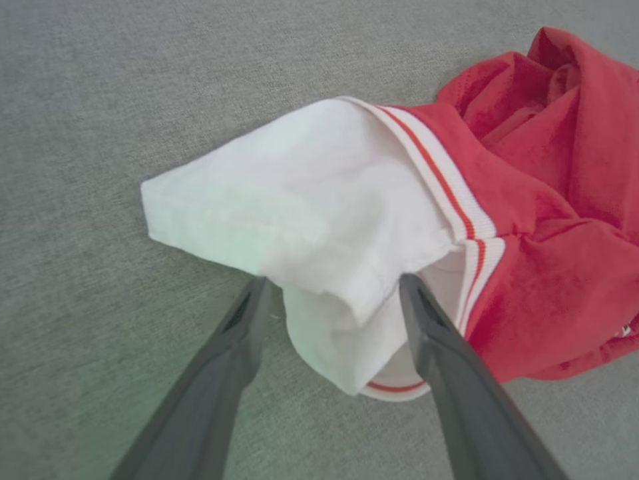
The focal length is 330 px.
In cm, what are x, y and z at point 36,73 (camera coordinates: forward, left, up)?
(15.7, 13.9, 8.1)

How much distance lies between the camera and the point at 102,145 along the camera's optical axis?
153 millimetres

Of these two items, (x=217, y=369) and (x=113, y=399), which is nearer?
(x=217, y=369)

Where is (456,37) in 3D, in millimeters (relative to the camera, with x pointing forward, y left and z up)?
(234, -104, 154)

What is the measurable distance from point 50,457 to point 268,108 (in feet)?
0.576

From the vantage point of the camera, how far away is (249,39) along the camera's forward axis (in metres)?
0.193

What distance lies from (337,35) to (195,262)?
6.72 inches

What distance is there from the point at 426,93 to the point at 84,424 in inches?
9.48

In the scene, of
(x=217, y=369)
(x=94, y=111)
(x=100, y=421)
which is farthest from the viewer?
(x=94, y=111)

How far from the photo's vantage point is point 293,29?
0.203 m

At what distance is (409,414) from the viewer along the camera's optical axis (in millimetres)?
149

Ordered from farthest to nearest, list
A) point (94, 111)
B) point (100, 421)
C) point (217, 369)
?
point (94, 111) → point (100, 421) → point (217, 369)

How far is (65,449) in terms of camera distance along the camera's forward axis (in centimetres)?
12.1

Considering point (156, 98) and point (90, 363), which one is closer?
point (90, 363)

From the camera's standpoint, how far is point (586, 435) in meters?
0.175

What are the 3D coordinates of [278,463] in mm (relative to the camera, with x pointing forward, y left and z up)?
(133, 17, -90)

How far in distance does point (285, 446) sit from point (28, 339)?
0.108 meters

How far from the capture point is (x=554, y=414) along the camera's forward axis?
6.68 inches

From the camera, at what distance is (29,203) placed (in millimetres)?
140

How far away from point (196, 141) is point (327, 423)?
0.471 ft

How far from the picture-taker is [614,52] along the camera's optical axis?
28.9 centimetres

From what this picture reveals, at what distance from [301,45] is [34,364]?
207mm
